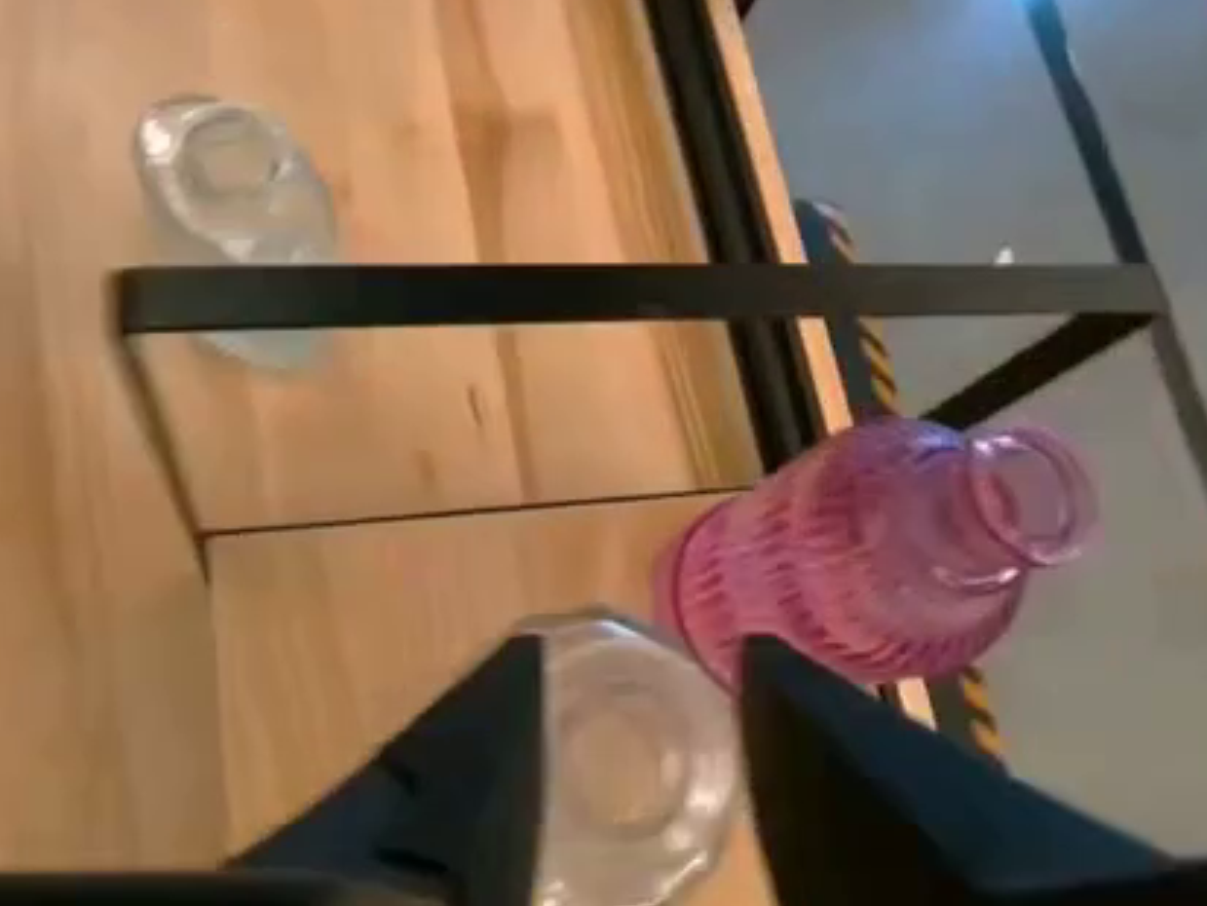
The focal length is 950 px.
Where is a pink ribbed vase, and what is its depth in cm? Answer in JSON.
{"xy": [878, 553], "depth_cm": 20.2}
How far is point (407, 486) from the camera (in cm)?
32.8
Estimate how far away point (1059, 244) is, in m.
1.62
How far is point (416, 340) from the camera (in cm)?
34.5
